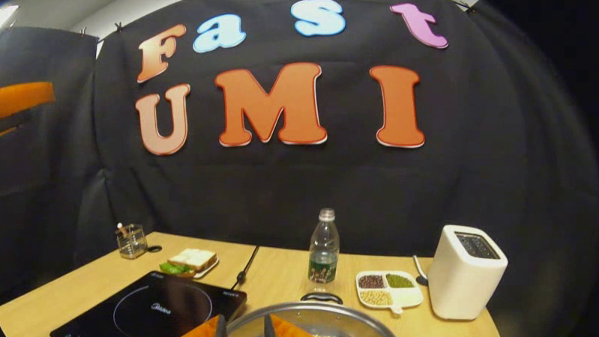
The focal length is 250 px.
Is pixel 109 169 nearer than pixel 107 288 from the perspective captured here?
No

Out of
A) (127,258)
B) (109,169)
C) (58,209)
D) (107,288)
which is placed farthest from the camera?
(109,169)

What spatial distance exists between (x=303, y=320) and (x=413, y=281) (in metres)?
0.332

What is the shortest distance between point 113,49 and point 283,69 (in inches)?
37.12

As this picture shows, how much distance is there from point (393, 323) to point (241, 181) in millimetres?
658

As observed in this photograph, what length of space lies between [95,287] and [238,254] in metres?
0.419

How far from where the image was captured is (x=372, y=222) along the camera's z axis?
742 mm

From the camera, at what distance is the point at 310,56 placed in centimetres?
73.5

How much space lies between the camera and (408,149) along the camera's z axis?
71.1cm

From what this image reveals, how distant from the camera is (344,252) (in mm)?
755

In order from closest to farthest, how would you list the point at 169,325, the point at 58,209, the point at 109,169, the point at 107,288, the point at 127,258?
the point at 169,325 → the point at 107,288 → the point at 127,258 → the point at 58,209 → the point at 109,169

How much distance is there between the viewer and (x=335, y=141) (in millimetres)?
745

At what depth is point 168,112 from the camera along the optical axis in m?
0.800

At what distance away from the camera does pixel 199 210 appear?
2.699 ft

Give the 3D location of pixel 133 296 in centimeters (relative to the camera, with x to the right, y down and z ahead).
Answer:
(-29.0, 25.3, 29.4)

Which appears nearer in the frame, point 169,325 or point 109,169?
point 169,325

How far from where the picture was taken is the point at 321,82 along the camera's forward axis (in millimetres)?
736

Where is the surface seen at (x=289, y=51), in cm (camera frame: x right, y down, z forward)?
(-0.6, -46.4, 74.3)

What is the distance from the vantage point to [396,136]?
0.713m

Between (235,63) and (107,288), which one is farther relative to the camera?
(235,63)

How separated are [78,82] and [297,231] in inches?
51.24

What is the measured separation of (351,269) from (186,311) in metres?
0.444

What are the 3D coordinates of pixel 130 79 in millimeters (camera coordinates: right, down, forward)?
(-711, -517, 825)
